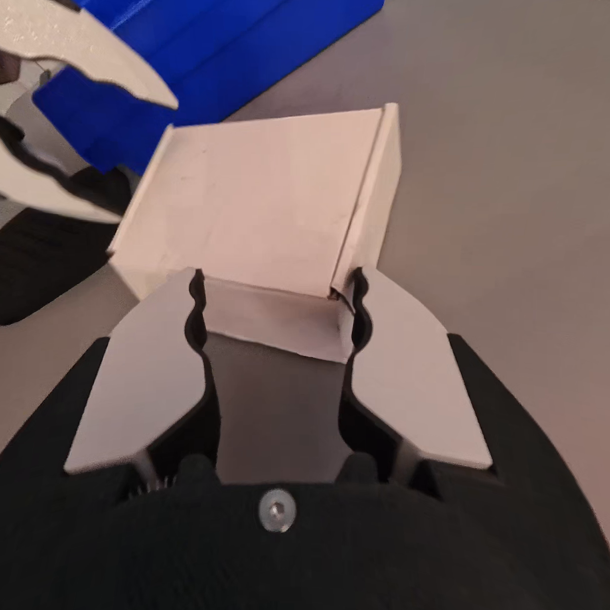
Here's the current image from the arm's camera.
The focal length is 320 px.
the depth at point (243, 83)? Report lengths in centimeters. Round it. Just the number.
26
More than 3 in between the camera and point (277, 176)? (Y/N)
Y.
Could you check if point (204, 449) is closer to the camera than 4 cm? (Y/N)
N.
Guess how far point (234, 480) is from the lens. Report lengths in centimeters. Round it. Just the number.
18
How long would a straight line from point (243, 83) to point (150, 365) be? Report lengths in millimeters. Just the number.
269
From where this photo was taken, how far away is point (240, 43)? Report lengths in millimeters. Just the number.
230
